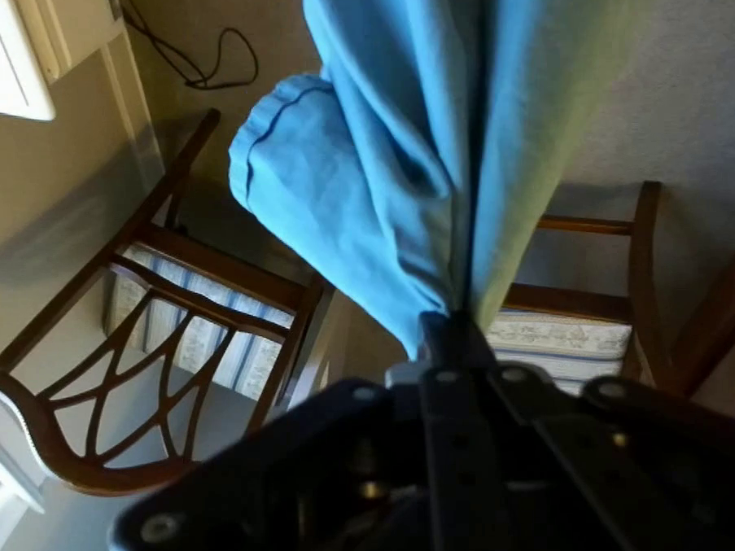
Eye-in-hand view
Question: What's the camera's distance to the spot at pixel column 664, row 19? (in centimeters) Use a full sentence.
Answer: The camera is separated from the spot at pixel column 664, row 19 by 106.4 cm.

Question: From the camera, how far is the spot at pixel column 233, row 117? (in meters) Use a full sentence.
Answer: In camera coordinates, the spot at pixel column 233, row 117 has a depth of 1.411 m.

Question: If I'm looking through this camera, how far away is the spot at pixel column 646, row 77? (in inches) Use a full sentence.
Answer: The z-distance from the camera to the spot at pixel column 646, row 77 is 44.8 in.

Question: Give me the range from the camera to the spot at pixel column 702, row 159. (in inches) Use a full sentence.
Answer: The camera sees the spot at pixel column 702, row 159 at a depth of 48.4 in.

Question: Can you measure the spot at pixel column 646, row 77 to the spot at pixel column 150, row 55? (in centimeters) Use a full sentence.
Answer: The segment joining the spot at pixel column 646, row 77 and the spot at pixel column 150, row 55 has a length of 105.1 cm.

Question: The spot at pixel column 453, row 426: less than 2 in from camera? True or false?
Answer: false

